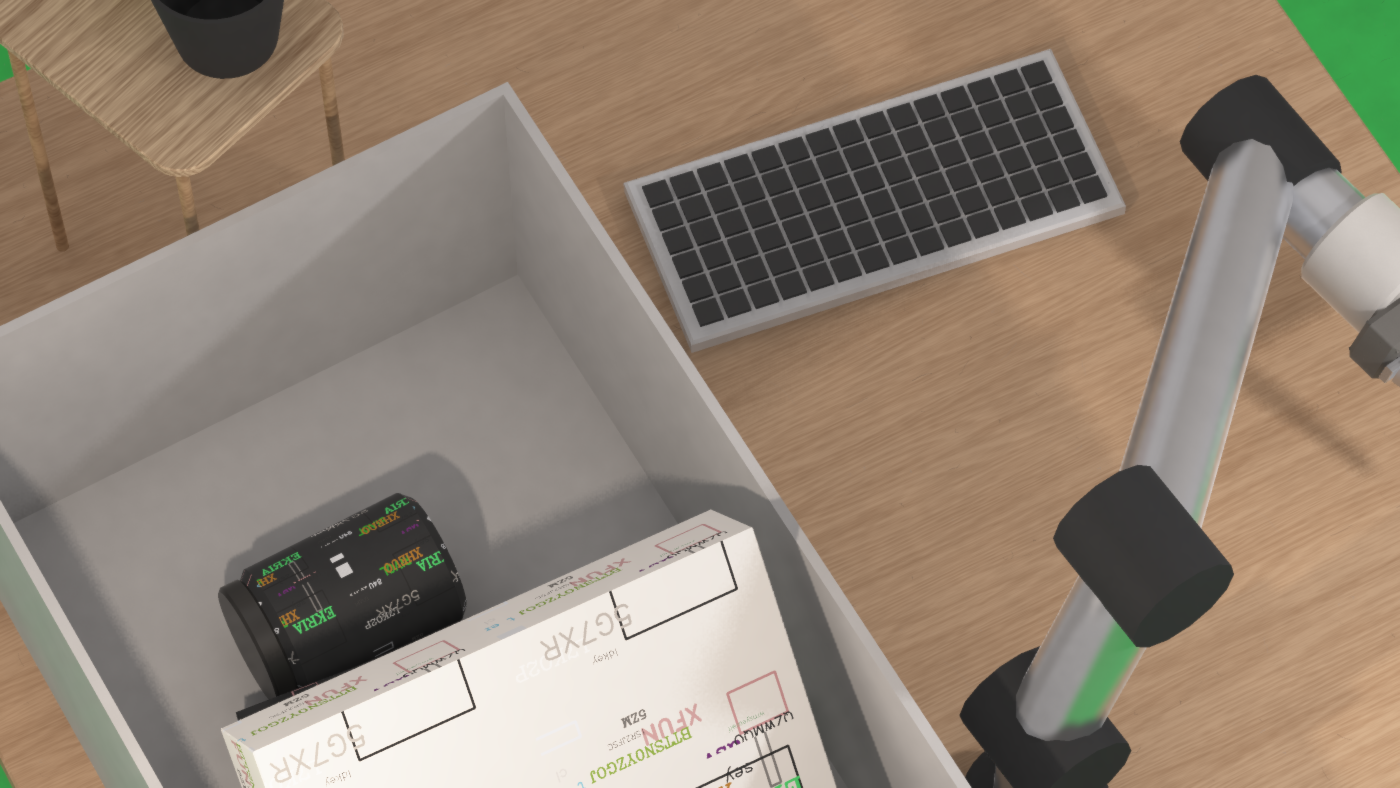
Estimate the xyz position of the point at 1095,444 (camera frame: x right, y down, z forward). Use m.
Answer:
(0.252, 0.032, 3.005)

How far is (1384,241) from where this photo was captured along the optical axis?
289.0 cm

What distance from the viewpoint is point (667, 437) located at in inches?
114.02

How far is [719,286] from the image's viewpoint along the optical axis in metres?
3.044

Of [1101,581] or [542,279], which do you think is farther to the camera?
[542,279]

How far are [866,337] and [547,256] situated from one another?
0.223 meters

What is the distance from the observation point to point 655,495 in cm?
298.6

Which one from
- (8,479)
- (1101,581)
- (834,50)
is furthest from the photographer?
(834,50)

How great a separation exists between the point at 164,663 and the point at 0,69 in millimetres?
1220

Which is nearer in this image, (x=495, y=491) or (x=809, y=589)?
(x=809, y=589)

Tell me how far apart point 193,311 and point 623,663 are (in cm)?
40.1

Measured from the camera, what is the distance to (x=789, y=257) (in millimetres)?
3054

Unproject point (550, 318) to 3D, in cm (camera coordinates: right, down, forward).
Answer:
(-9.6, -4.9, 303.7)

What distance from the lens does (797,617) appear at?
2.806 m

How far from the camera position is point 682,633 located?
2.678m

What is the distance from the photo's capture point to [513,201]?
9.780 feet

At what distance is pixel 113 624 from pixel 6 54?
1203 mm
